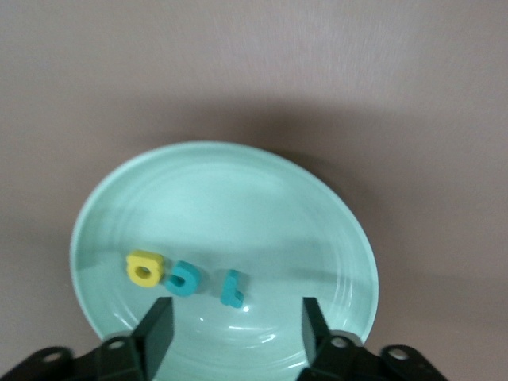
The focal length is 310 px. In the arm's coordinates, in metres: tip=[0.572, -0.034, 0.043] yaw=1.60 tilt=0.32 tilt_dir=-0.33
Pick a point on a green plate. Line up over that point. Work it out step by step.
Green plate: pixel (223, 199)
Where the gripper would land: (249, 256)
Gap right in the image ≈ -0.017 m
Gap up in the image ≈ 0.042 m
Image right, in the arm's axes = (cos(yaw), sin(yaw)) = (cos(1.60), sin(1.60)) = (-0.029, 1.000)
Image up, in the arm's axes = (-sin(yaw), cos(yaw)) = (-1.000, -0.029)
Move = gap right × image right + gap up × image up = -0.017 × (-0.029, 1.000) + 0.042 × (-1.000, -0.029) = (-0.042, -0.018) m
Goal = tip + move = (0.572, -0.034) + (-0.042, -0.018) = (0.530, -0.052) m
Length of the move = √((-0.042)² + (-0.018)²) = 0.046 m
Lined up already (within 0.02 m)? 0.046 ≥ 0.02, so no
